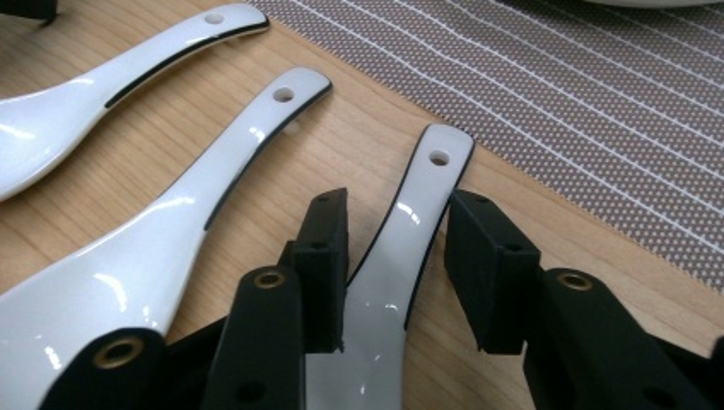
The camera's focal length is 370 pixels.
In this photo, does the point at (494, 41) lie less than 20 cm from the point the shot was taken from? -> yes
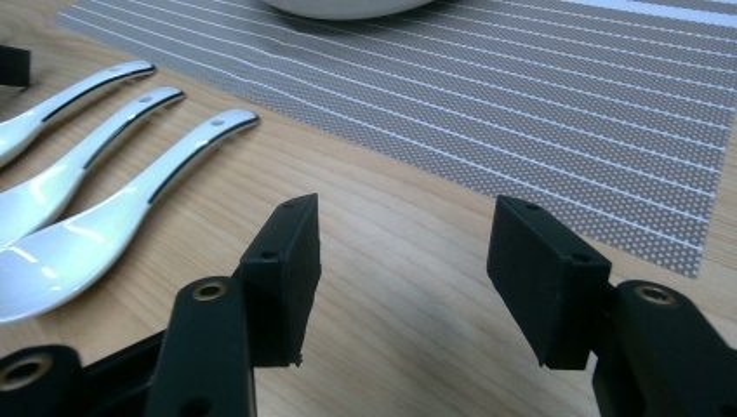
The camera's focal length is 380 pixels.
In this photo, does the point at (226, 96) lie less than 10 cm from the point the shot was taken from? -> no
